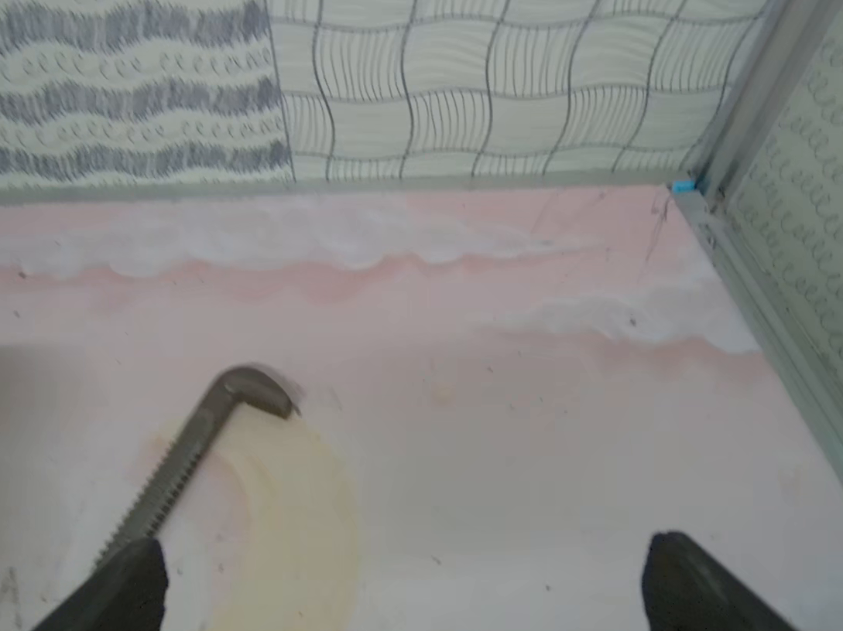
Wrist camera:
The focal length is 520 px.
the dark hex key at (194, 455) side relative to gripper (left/right): left
fingers to the dark hex key at (194, 455) forward along the approach axis: 0.160 m
